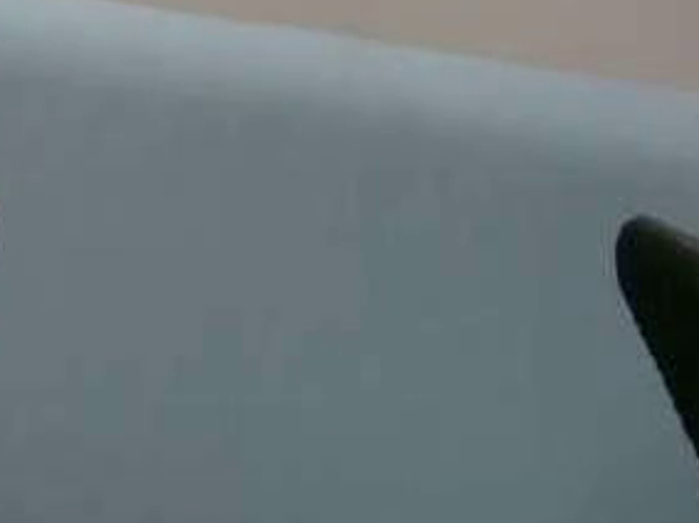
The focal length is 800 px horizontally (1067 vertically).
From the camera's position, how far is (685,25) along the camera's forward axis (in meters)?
0.716

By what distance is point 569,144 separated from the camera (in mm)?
658

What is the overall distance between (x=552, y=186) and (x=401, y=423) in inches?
7.47

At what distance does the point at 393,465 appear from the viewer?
0.702 meters

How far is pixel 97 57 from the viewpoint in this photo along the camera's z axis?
59.8 centimetres

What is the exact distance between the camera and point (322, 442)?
691 millimetres

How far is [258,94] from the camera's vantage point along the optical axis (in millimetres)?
616

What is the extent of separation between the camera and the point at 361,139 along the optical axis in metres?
0.630

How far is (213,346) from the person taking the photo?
65.8 centimetres

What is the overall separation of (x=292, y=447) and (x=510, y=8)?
335 mm

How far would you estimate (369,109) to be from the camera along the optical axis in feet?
2.066

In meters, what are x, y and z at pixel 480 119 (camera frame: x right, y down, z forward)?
(0.099, -0.084, 0.646)

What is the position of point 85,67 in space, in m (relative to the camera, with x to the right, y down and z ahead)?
(-0.206, -0.113, 0.597)

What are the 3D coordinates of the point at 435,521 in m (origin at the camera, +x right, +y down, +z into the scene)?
(0.072, 0.170, 0.719)
